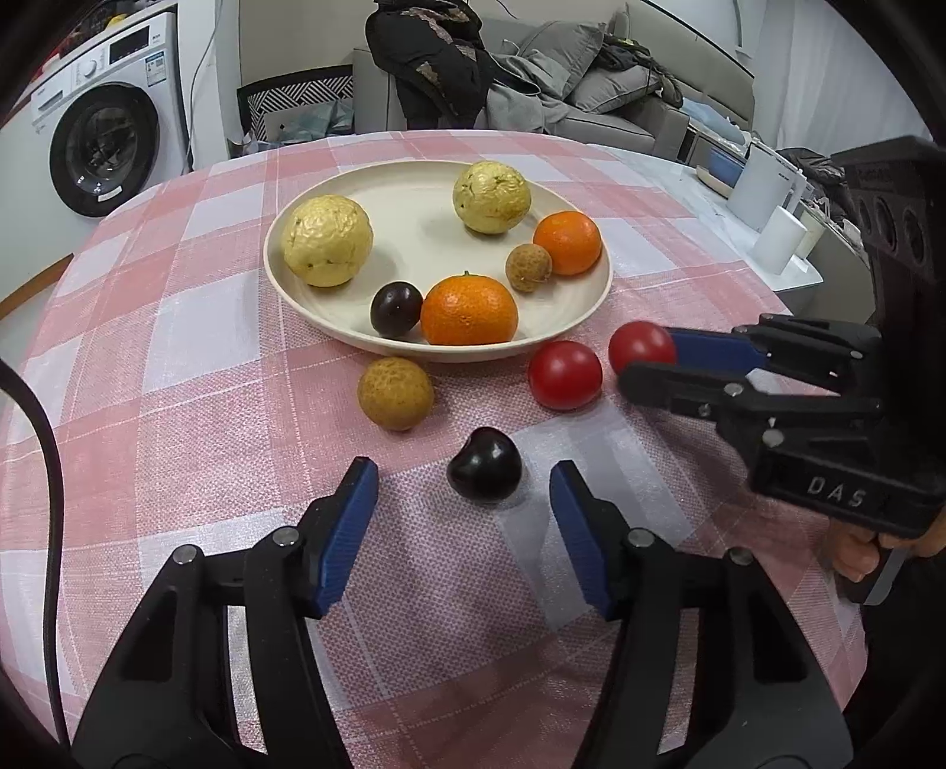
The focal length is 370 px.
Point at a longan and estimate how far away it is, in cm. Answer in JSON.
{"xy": [395, 392], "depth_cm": 12.5}
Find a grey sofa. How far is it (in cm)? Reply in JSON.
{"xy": [613, 130], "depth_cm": 111.2}
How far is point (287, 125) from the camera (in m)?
1.238
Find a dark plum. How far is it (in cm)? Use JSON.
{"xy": [485, 465], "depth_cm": 11.5}
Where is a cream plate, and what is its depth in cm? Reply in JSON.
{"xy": [414, 237], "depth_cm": 21.9}
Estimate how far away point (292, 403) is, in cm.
14.3
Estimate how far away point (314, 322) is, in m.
0.136
